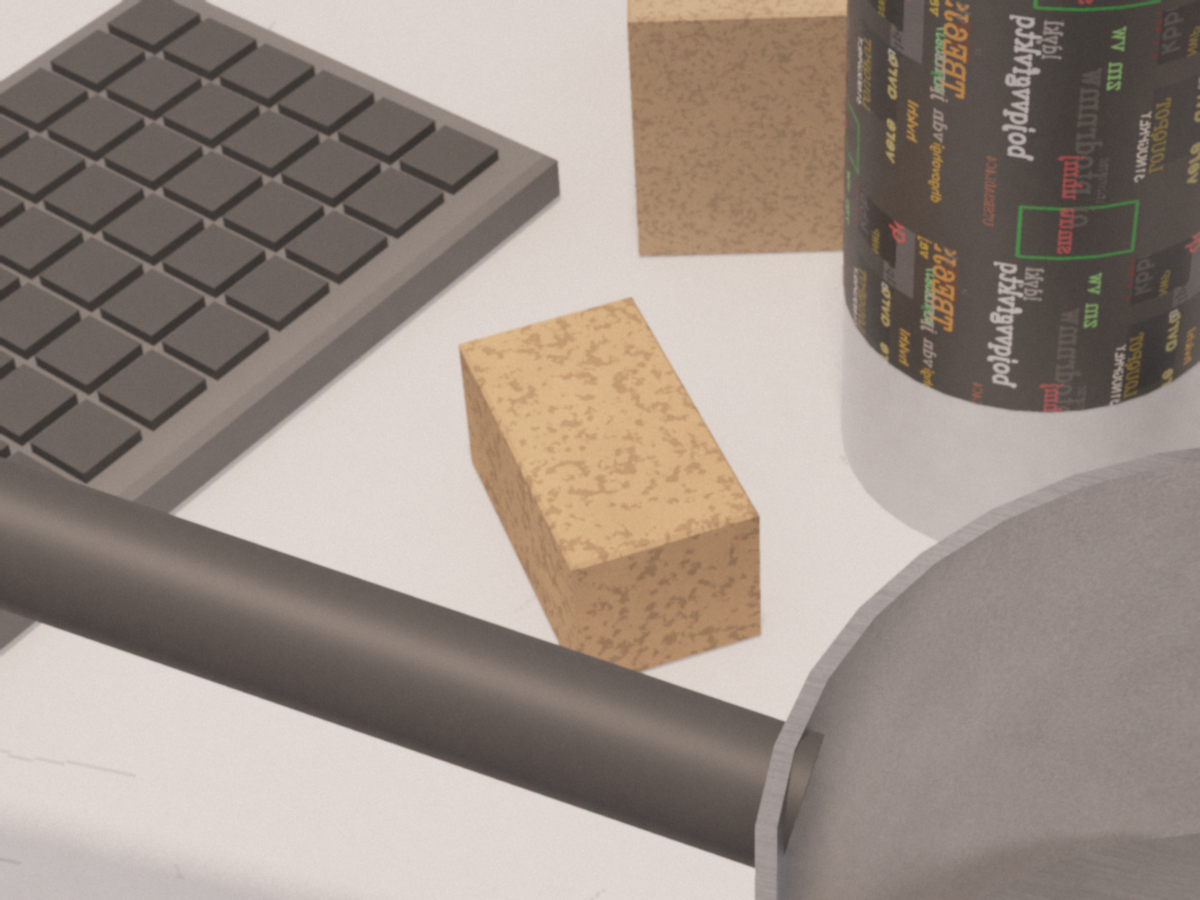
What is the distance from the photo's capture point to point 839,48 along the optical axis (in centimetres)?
57.8

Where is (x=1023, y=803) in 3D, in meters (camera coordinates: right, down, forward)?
(0.073, 0.061, 0.469)

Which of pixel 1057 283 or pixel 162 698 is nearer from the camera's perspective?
pixel 1057 283

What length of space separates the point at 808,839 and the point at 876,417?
0.495 ft

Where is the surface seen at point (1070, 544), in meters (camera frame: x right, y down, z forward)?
(0.074, 0.015, 0.431)

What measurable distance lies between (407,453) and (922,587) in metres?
0.185

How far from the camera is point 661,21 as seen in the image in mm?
574

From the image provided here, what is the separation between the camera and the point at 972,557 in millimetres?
420

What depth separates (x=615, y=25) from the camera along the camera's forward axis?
2.246 feet

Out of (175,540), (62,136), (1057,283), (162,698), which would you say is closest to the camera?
(175,540)

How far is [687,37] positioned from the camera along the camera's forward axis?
22.69 inches

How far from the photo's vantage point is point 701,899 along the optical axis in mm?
488

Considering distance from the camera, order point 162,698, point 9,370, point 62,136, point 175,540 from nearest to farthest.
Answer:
point 175,540, point 162,698, point 9,370, point 62,136

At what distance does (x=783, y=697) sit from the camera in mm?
522

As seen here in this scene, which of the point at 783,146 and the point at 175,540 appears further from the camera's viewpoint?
the point at 783,146

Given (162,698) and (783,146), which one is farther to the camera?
(783,146)

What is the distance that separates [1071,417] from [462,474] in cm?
12.9

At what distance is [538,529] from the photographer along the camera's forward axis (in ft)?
1.711

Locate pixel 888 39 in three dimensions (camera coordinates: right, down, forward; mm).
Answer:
(51, -72, 480)

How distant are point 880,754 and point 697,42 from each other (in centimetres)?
20.1

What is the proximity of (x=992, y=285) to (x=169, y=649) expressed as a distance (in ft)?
0.579

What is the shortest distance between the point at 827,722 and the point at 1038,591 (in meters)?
0.051

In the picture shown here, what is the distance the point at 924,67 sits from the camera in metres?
0.475
